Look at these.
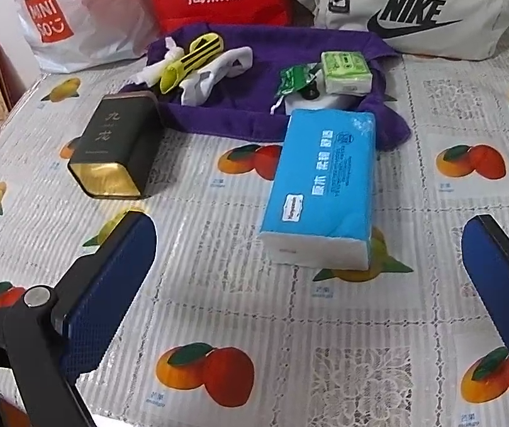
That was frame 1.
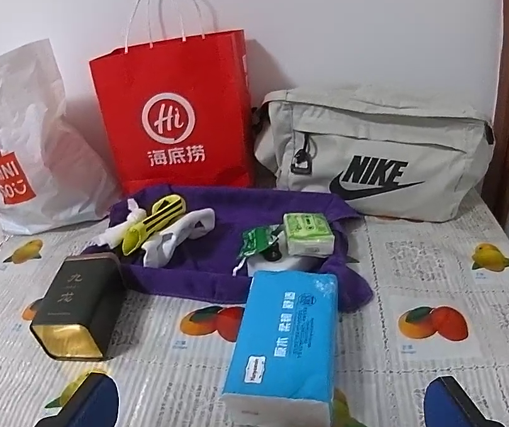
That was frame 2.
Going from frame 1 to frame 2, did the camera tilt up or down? up
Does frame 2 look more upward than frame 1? yes
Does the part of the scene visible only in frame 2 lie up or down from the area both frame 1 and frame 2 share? up
